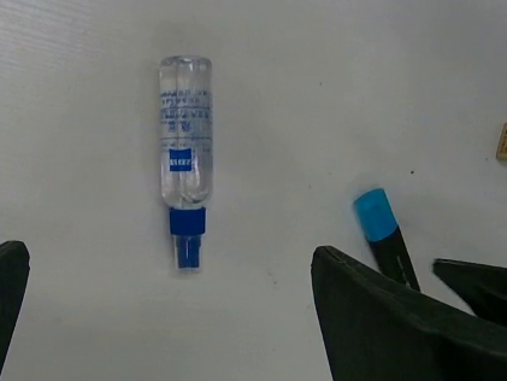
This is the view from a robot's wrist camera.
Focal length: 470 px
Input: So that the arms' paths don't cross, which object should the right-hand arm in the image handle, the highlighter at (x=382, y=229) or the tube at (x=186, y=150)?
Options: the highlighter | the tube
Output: the highlighter
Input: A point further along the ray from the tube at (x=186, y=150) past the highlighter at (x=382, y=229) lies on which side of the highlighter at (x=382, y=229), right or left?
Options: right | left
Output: right
